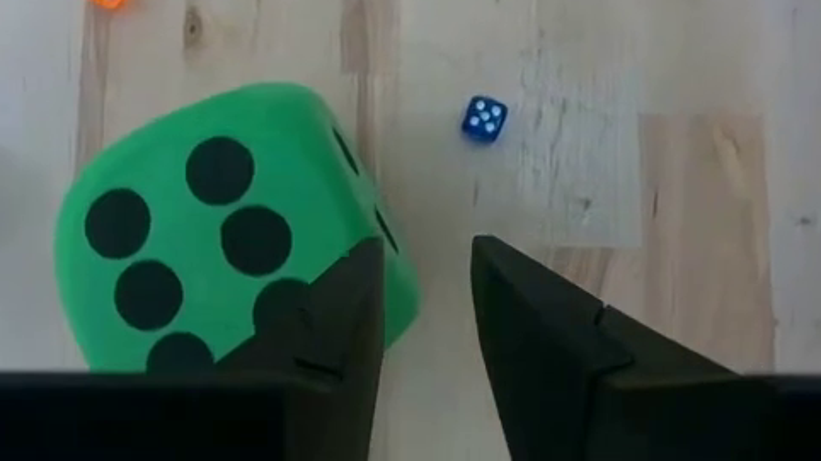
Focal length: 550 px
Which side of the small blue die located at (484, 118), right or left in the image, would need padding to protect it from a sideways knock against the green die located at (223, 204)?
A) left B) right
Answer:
A
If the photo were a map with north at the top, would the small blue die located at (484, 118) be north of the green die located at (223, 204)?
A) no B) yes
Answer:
B
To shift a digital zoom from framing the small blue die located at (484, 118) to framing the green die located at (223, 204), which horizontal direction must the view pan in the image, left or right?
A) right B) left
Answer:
B
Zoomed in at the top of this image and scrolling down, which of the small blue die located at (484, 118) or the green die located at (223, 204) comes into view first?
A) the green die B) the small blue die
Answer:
B
